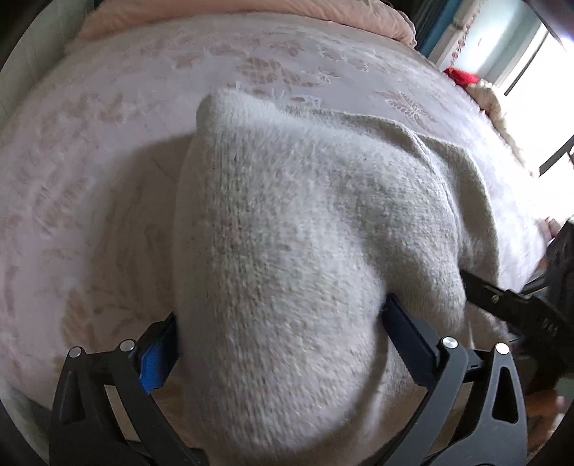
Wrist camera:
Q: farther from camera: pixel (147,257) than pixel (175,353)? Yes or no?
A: yes
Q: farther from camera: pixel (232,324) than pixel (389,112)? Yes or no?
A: no
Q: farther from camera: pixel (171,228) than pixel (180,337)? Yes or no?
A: yes
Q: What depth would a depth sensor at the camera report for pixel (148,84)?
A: It's roughly 20.3 cm from the lens.
